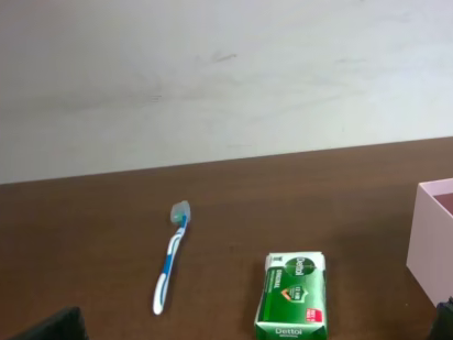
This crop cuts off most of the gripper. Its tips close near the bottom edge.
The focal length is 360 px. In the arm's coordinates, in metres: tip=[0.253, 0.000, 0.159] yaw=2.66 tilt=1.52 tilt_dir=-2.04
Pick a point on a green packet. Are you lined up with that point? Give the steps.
Green packet: at (293, 296)
Going straight down, the gripper lands: below the image
Offset right in the image ≈ 0.012 m
Offset up in the image ≈ 0.150 m
Image right, in the arm's axes = (cos(yaw), sin(yaw)) = (cos(2.66), sin(2.66)) = (-0.886, 0.463)
Image up, in the arm's axes = (-sin(yaw), cos(yaw)) = (-0.463, -0.886)
Move = offset right · image right + offset up · image up = 0.012 · (-0.886, 0.463) + 0.150 · (-0.463, -0.886) = (-0.080, -0.127) m
Goal = tip + move = (0.253, 0.000) + (-0.080, -0.127) = (0.173, -0.127) m
Length of the move = √((-0.080)² + (-0.127)²) = 0.150 m
Lined up (within 0.02 m)? 0.150 ≥ 0.02, so no
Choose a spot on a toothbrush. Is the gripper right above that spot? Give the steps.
Toothbrush: at (169, 264)
Going straight down, the gripper lands: below the image
Offset right in the image ≈ -0.115 m
Offset up in the image ≈ 0.228 m
Image right, in the arm's axes = (cos(yaw), sin(yaw)) = (cos(2.66), sin(2.66)) = (-0.886, 0.463)
Image up, in the arm's axes = (-sin(yaw), cos(yaw)) = (-0.463, -0.886)
Move = offset right · image right + offset up · image up = -0.115 · (-0.886, 0.463) + 0.228 · (-0.463, -0.886) = (-0.004, -0.255) m
Goal = tip + move = (0.253, 0.000) + (-0.004, -0.255) = (0.249, -0.255) m
Length of the move = √((-0.004)² + (-0.255)²) = 0.255 m
Lined up (within 0.02 m)? 0.255 ≥ 0.02, so no
